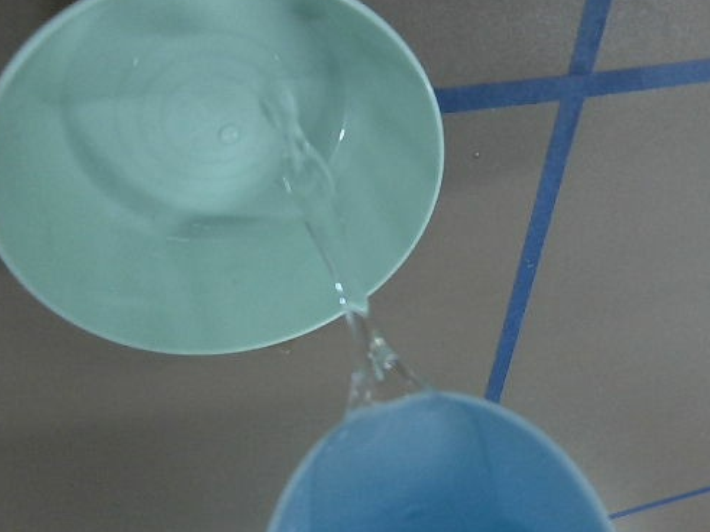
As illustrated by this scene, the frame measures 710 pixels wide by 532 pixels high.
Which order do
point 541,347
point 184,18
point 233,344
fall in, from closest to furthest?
1. point 184,18
2. point 233,344
3. point 541,347

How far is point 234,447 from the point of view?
0.33 metres

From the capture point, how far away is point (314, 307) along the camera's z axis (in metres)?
0.22

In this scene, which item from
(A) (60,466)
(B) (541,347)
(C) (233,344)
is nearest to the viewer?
(C) (233,344)

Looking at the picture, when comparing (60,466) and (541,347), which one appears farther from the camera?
(541,347)

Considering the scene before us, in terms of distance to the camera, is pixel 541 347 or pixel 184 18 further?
pixel 541 347

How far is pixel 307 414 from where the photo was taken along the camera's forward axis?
0.33 meters

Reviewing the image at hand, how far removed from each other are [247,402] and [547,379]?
166mm

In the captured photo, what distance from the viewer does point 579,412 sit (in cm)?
39.9

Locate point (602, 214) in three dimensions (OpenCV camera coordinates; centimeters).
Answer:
(10.8, -2.2, 28.8)

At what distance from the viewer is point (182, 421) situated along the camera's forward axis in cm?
30.3

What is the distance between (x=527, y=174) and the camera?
0.855ft

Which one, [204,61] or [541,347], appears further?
[541,347]

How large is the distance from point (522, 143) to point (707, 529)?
54.5 centimetres

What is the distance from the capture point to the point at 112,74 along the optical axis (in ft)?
0.62

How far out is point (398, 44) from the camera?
0.17m

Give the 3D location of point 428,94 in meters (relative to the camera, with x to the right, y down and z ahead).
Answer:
(0.020, -0.046, 0.178)

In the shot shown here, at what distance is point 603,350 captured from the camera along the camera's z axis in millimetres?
361

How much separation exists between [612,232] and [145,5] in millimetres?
215

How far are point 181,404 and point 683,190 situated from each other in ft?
0.79

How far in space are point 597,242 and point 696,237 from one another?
0.06 m

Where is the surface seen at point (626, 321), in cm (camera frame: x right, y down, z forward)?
(14.4, 2.9, 34.8)

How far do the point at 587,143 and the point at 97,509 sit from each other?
0.28 metres
